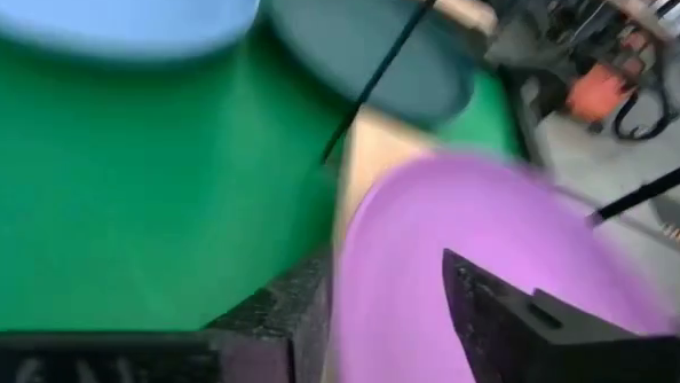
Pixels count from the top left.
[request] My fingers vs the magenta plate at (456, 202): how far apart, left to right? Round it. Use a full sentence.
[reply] The TCP must translate sideways to align with the magenta plate at (456, 202), by 2 inches to the right.
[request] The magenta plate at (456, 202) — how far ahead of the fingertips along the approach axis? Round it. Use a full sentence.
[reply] Measured along the approach axis, the fingertips are short of the magenta plate at (456, 202) by 3 inches.
